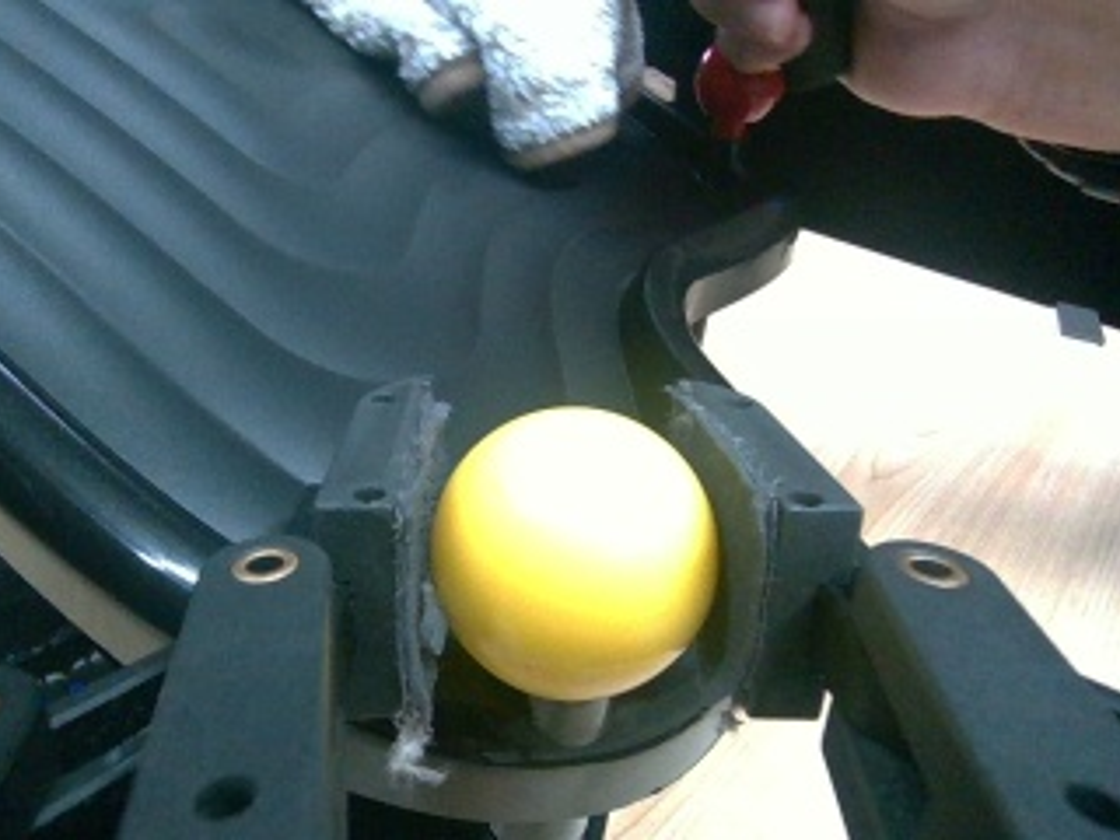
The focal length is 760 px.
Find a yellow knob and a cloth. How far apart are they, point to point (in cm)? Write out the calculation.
Yellow knob: pixel (575, 547), depth ~ 7.9 cm
Cloth: pixel (512, 54), depth ~ 21.9 cm
Gap across the image ~ 11.9 cm
Depth gap = 21.9 - 7.9 = 14.0 cm
Total distance = sqrt(gap across the image**2 + depth gap**2) = sqrt(11.9**2 + 14.0**2) = 18.4 cm
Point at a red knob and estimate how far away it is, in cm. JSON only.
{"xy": [733, 89], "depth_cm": 24.2}
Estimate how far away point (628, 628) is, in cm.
7.8
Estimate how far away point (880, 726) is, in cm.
6.6
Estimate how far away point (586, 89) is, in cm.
22.2
